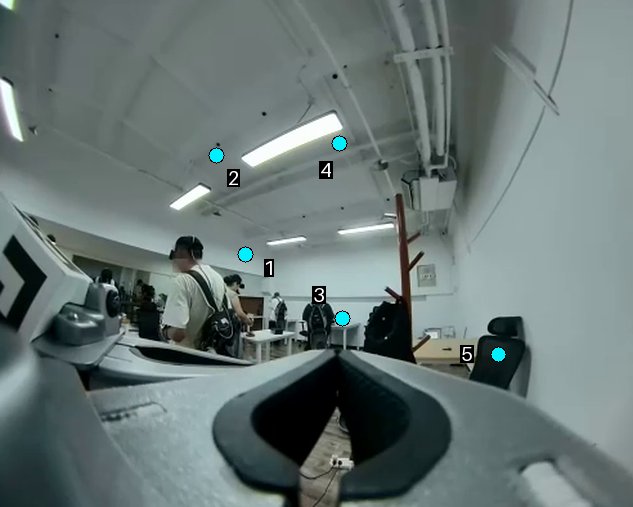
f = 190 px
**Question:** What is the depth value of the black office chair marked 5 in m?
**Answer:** It's 0.97 m away.

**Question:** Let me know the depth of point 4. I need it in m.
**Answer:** Depth: 2.61 m.

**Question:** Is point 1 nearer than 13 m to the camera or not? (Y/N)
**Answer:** Y.

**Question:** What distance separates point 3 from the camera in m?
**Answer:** Close to 5.06 m.

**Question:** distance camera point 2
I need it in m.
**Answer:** 3.01 m.

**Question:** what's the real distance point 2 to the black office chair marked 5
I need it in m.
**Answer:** Best guess: 4.41 m.

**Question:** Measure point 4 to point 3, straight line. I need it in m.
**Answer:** Around 4.18 m, point to point.

